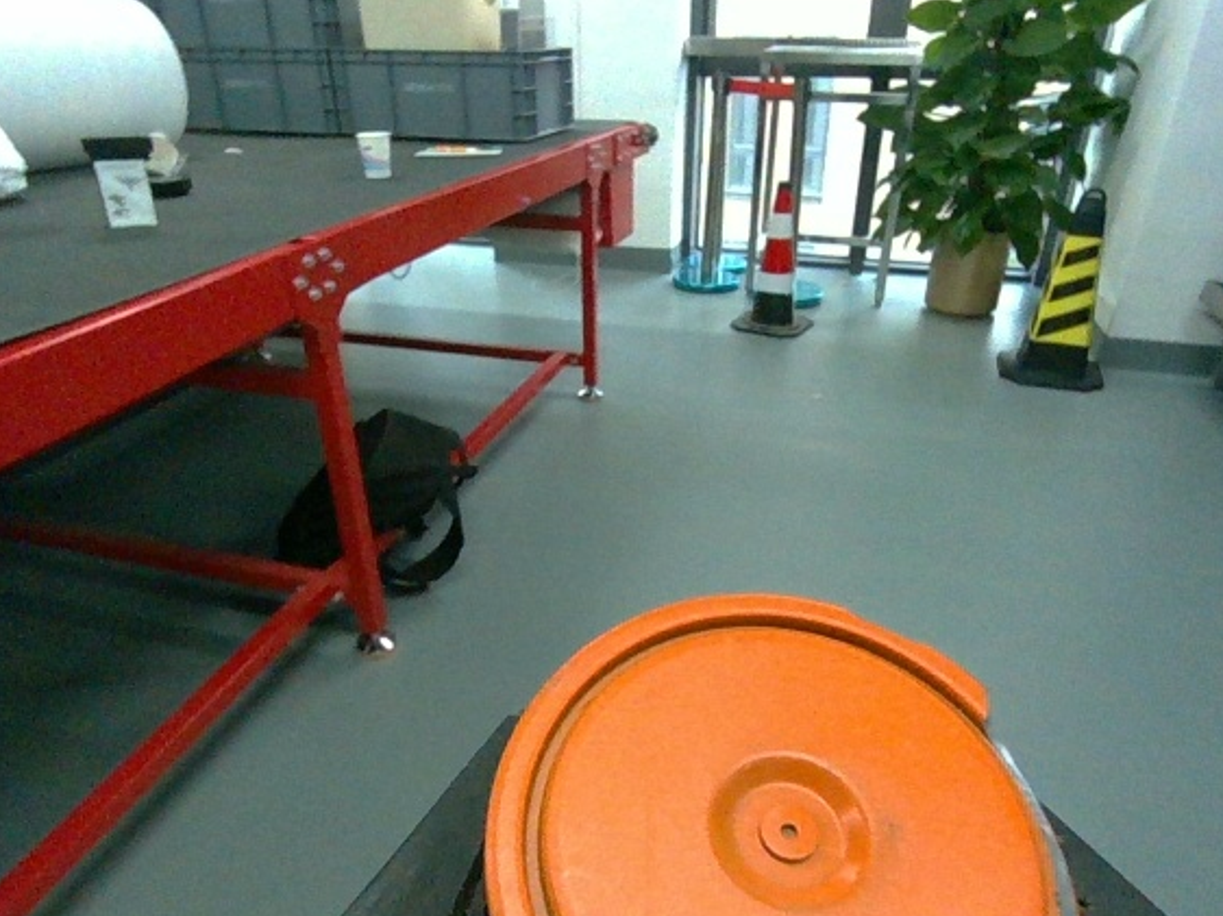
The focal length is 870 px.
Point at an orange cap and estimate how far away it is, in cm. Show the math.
Position in the image: (767, 832)
Opposite edges: (490, 817), (1036, 817)
Size in pixels = 1036 - 490 = 546 px
True size ~ 4.0 cm
Distance = focal length * true size / size in pixels = 870 * 4.0 / 546 = 6.4 cm
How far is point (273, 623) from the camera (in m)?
1.595
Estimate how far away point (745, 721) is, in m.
0.070
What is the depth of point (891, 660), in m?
0.083
